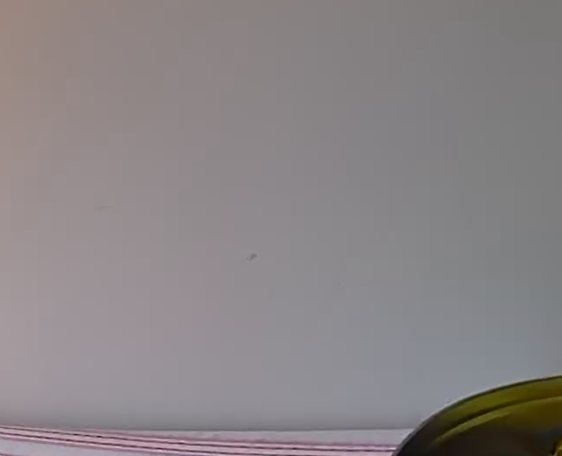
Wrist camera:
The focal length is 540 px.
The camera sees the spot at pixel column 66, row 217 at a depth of 0.437 meters.
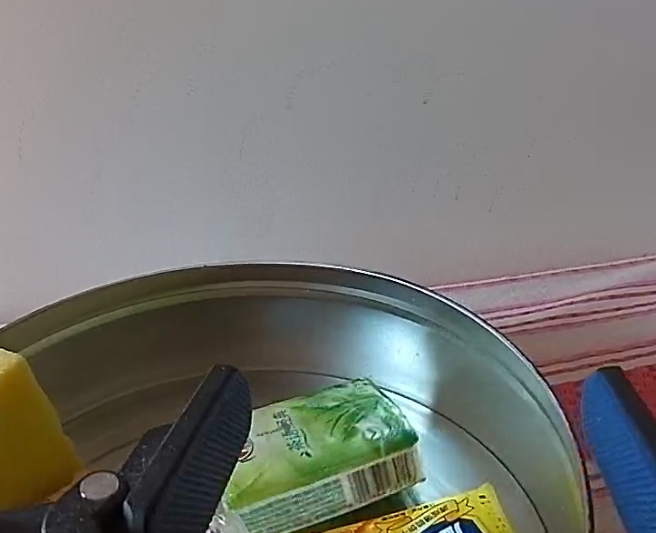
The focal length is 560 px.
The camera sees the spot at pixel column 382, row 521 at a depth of 0.183 meters.
